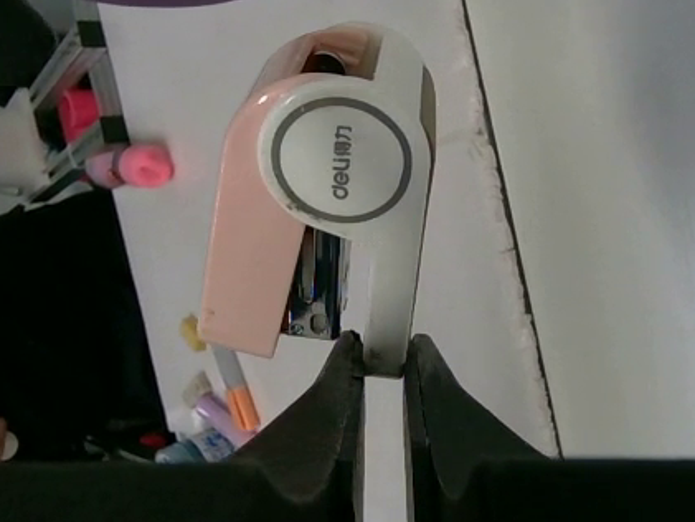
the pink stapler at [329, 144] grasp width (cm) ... 3.3
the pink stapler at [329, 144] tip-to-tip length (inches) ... 2.2
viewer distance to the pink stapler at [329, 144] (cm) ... 9.5
